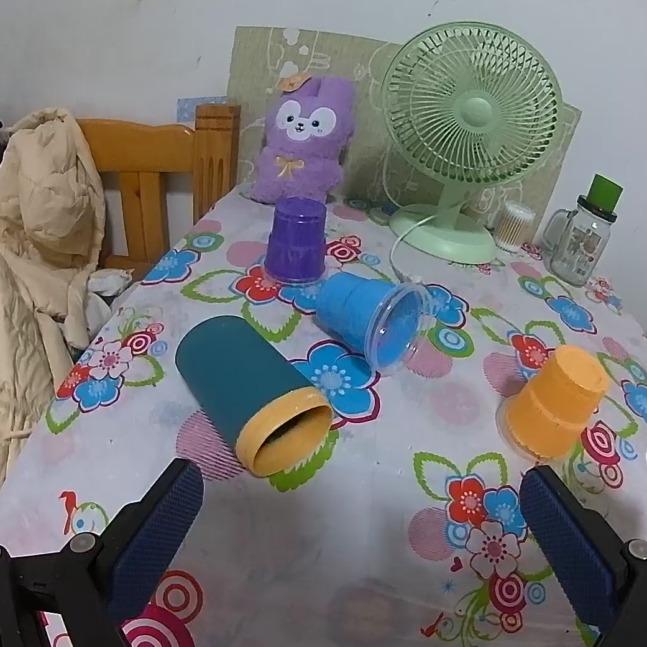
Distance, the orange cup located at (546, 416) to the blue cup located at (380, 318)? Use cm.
14.6 centimeters

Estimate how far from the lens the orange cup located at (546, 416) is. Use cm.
25.8 centimeters

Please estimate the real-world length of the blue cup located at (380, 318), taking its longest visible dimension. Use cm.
9.3 centimeters

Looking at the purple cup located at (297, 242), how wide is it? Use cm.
5.8 centimeters

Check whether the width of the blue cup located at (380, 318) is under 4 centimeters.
no

